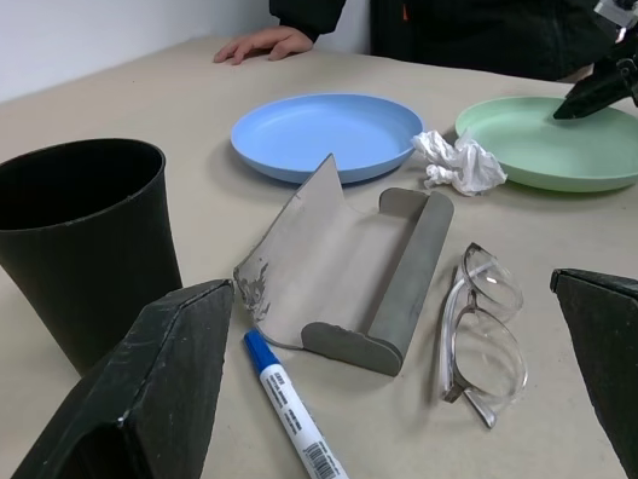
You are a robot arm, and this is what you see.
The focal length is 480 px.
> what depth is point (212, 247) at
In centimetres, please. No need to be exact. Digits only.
36
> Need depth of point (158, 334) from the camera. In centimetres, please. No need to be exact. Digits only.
7
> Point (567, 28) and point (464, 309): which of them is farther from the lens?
point (567, 28)
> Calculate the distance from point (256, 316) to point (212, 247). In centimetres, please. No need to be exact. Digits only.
9
